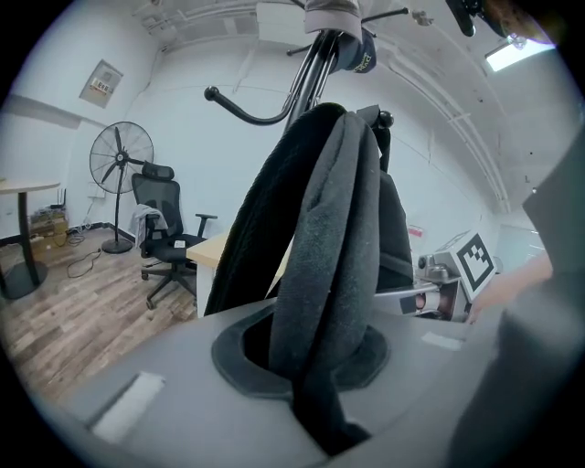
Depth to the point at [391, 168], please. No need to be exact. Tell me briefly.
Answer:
From the viewpoint of this photo, the point at [391, 168] is 51 inches away.
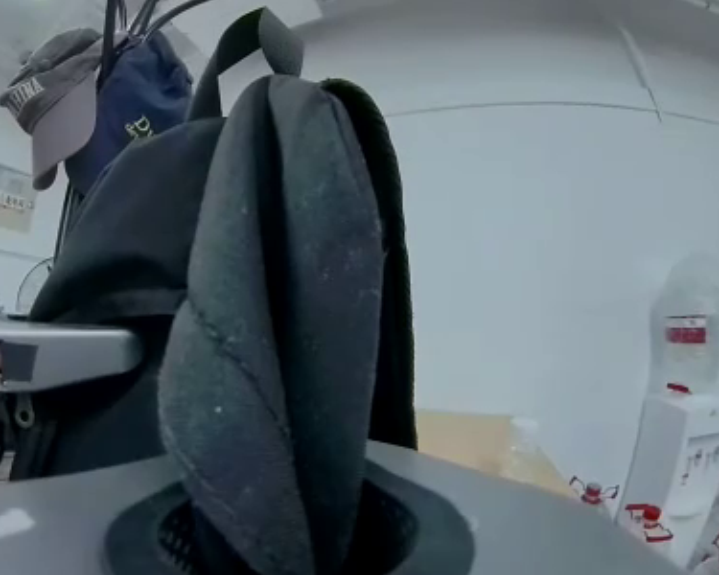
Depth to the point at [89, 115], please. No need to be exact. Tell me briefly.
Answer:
From the viewpoint of this photo, the point at [89, 115] is 8 inches away.
